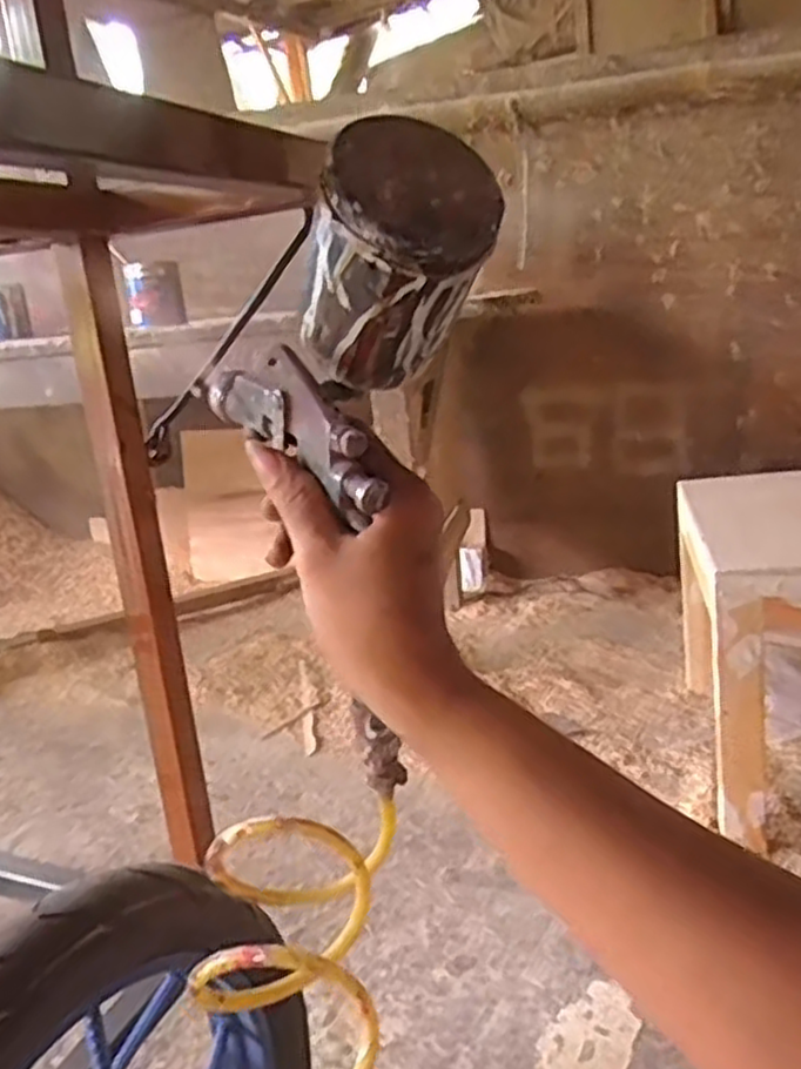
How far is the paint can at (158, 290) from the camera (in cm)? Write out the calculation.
Edges: (154, 261), (154, 327)
Real span ≈ 14.0 cm
Apparent span = 327 - 261 = 66 px
Focal length ≈ 840 px
Distance from the camera = focal length · real span / apparent span = 840 · 14.0 / 66 = 178.2 cm
